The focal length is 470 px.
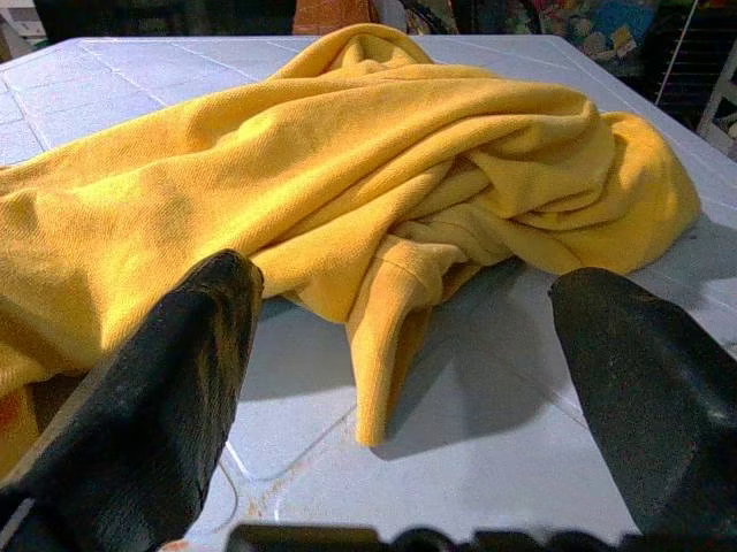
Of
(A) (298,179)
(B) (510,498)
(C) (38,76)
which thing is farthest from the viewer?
(C) (38,76)

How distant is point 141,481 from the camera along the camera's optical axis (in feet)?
0.198

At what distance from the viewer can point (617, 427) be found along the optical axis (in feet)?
0.259

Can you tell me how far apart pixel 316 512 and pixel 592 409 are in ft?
0.300

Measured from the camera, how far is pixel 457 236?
0.185 m

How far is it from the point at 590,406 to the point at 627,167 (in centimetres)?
16.2

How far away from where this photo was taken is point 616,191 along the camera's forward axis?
0.206 metres

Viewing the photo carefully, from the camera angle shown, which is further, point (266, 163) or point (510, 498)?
point (266, 163)

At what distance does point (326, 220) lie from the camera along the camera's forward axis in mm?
172

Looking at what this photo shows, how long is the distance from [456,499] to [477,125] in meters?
0.131

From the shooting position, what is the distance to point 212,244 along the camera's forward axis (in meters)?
0.165

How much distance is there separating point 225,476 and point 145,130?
15.5cm

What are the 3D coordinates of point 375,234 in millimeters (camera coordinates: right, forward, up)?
(3, 160, 13)

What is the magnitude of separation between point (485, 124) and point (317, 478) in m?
0.139

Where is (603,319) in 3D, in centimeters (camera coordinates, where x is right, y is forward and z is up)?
(4.2, 8.2, -0.8)

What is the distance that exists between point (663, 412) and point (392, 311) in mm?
92

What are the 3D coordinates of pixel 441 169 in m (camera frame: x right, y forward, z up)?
(0.028, 0.176, 0.039)

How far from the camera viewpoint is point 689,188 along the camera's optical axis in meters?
0.226

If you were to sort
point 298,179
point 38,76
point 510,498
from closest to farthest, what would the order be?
point 510,498 < point 298,179 < point 38,76

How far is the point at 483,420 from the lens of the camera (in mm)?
167

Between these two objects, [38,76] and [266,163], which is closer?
[266,163]

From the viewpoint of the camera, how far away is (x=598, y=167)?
0.658 feet

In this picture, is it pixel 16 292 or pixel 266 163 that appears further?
pixel 266 163
